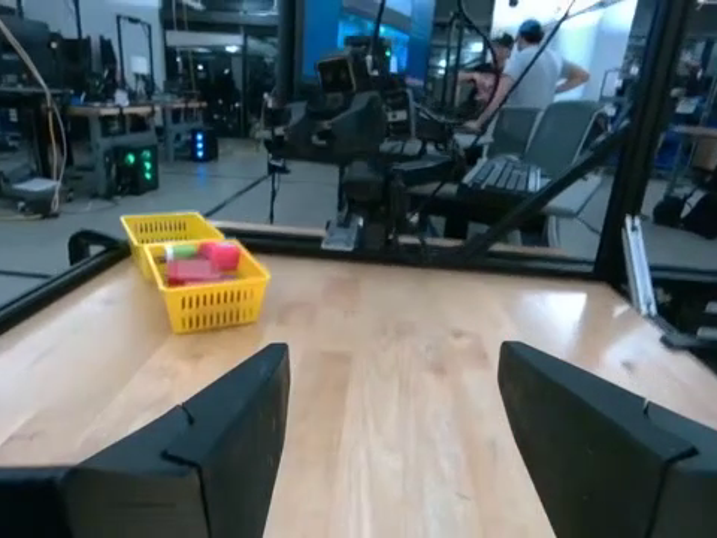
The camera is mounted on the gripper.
> Tell me the distance from the camera to the surface at (501, 172).
Options: 1837 millimetres | 1091 millimetres | 3093 millimetres
1091 millimetres
> Is the surface at (32, 75) farther from the camera than the surface at (628, 410)?
Options: Yes | No
Yes
> Determine the additional camera distance of the surface at (214, 316) over the surface at (541, 470).
Options: 872 millimetres | 406 millimetres | 189 millimetres | 1875 millimetres
406 millimetres
> Please determine how far apart the surface at (36, 45) and the surface at (541, 470) are.
Options: 2685 millimetres | 5061 millimetres
5061 millimetres
> Depth to the surface at (50, 35), please.
Options: 2677 millimetres | 3966 millimetres
3966 millimetres
> distance from camera to the surface at (36, 45)?
Options: 7270 millimetres | 2121 millimetres | 13461 millimetres | 3927 millimetres
3927 millimetres
